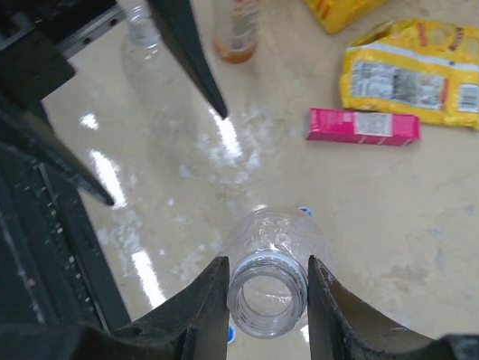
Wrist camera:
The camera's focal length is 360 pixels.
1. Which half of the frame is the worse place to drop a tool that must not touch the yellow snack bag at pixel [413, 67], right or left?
right
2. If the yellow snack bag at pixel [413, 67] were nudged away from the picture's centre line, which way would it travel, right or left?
right
